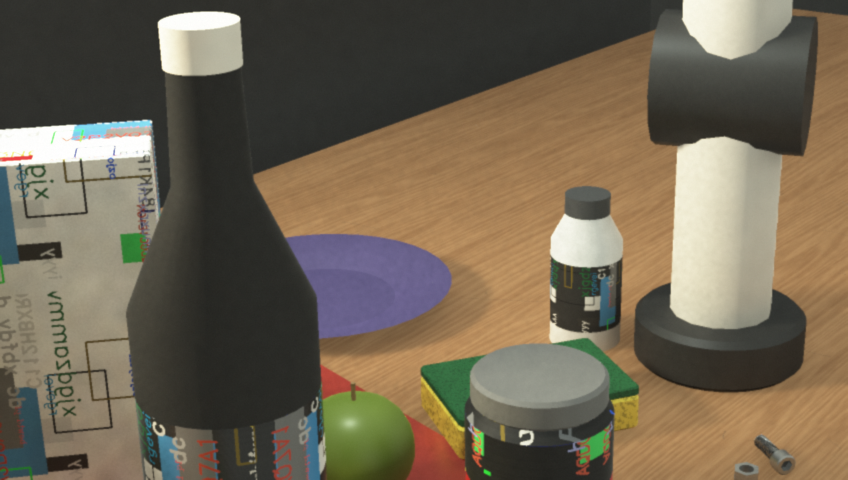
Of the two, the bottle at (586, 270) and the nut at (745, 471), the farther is the bottle.
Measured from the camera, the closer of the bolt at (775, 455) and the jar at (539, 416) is the jar.
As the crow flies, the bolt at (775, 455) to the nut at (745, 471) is 2 cm.
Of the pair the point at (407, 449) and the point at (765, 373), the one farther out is the point at (765, 373).
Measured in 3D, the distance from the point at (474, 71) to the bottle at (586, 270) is 88 cm.
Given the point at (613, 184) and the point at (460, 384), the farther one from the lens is the point at (613, 184).
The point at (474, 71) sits 176 cm from the camera.
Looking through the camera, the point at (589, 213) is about 91 cm away.
